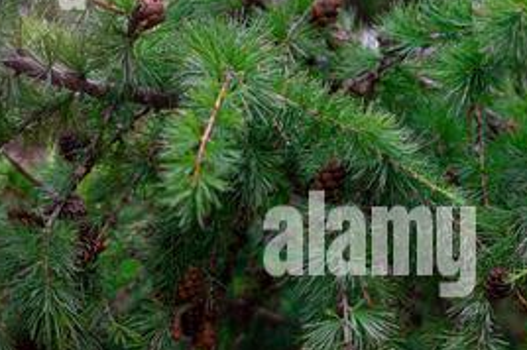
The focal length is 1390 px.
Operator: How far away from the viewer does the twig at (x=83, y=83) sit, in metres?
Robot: Estimated at 0.863 metres.
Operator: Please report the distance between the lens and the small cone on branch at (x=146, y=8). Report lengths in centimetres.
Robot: I'd estimate 80.2 centimetres.
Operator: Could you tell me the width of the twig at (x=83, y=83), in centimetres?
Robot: Close to 0.9 centimetres.
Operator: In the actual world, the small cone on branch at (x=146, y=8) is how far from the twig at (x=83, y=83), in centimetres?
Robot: About 8.6 centimetres apart.
